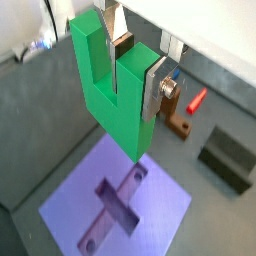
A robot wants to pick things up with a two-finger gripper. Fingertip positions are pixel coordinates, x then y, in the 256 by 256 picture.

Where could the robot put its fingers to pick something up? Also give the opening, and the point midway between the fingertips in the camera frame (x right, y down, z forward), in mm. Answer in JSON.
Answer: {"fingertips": [[192, 98], [202, 106]], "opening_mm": 40, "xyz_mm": [248, -68, 533]}

